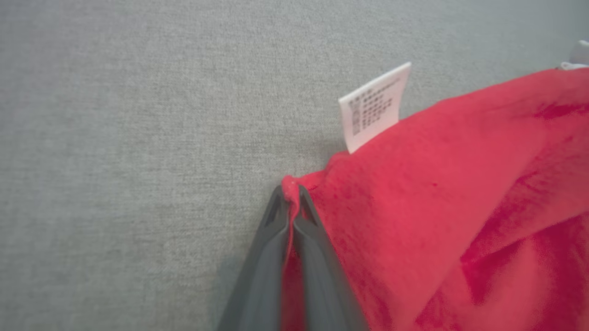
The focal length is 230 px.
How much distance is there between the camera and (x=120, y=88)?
0.341 feet

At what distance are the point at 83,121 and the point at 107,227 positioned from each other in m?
0.050

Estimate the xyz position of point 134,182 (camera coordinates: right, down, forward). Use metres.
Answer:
(-0.065, 0.002, 0.090)

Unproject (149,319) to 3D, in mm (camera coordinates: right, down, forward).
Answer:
(-50, 50, 76)

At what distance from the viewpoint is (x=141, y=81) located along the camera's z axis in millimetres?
108

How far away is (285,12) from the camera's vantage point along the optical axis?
0.159 metres

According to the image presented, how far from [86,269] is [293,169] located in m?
0.088

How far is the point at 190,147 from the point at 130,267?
2.05 inches

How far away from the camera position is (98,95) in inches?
3.96

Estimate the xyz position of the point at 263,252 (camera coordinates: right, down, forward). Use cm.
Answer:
(-0.9, 2.3, 6.9)

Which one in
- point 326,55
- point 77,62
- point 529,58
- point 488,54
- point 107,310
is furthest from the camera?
point 529,58

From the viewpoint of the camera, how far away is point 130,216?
85 mm

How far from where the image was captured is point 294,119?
0.120m

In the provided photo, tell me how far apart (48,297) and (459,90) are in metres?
0.255

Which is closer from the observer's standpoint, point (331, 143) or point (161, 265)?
point (161, 265)

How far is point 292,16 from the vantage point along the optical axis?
0.521ft

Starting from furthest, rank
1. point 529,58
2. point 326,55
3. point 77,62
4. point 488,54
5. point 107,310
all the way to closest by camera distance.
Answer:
point 529,58
point 488,54
point 326,55
point 77,62
point 107,310

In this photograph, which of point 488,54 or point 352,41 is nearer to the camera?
point 352,41

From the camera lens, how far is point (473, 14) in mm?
259

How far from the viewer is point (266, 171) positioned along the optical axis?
105 mm

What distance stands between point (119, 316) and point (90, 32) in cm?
14.0

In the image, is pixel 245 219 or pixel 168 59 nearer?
pixel 245 219

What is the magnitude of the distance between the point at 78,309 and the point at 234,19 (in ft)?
0.546
